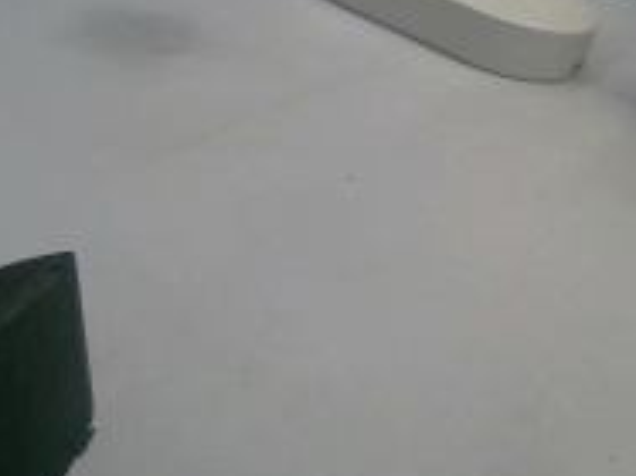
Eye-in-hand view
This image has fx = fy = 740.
The spot at pixel column 474, row 15 appears at a camera distance of 37.5 centimeters.
Looking through the camera, the spot at pixel column 494, row 256 is about 25.9 centimeters away.
As for the spot at pixel column 93, row 86 and the spot at pixel column 168, row 423, the farther away is the spot at pixel column 93, row 86.
Between the spot at pixel column 141, row 413 and the spot at pixel column 426, row 141, the lens is nearest to the spot at pixel column 141, row 413.
